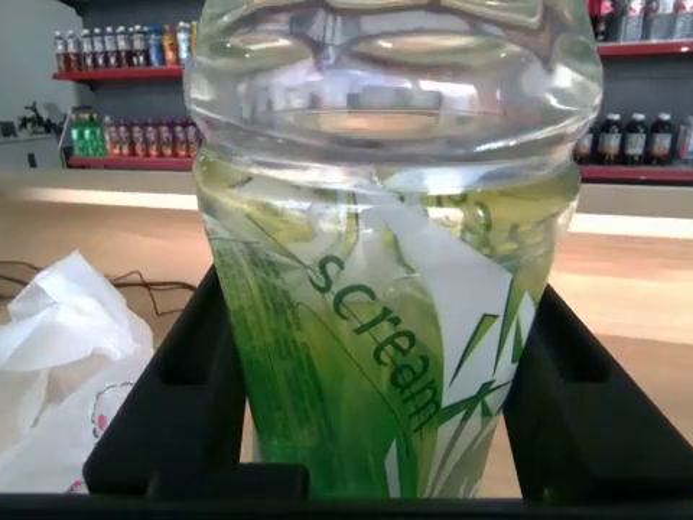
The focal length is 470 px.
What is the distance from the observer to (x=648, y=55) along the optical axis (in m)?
1.866

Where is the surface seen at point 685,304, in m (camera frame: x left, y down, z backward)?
(-0.357, 0.047, -0.503)

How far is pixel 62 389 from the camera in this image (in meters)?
0.401

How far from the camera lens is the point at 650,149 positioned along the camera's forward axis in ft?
5.855

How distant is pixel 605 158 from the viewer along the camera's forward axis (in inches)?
72.49

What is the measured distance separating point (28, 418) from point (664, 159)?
2.086 metres

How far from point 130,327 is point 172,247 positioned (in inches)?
13.76

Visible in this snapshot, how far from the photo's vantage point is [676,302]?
19.85 inches

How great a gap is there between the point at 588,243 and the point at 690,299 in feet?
0.399

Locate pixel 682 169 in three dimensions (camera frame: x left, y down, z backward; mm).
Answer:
(-1226, -330, -1739)

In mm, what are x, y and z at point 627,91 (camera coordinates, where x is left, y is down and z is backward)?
(-1149, -690, -1942)

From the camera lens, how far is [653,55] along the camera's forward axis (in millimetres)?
1862

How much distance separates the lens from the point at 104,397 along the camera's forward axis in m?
0.351

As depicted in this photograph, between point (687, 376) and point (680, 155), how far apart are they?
164.2cm

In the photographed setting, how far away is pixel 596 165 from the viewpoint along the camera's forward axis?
6.083 feet

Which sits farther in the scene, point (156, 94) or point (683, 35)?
point (156, 94)

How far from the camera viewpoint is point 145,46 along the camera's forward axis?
2.104m

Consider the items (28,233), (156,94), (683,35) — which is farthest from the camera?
(156,94)

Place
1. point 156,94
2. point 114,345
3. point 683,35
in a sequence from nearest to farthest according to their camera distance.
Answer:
1. point 114,345
2. point 683,35
3. point 156,94

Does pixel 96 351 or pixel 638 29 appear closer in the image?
pixel 96 351

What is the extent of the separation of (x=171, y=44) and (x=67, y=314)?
200.4 cm
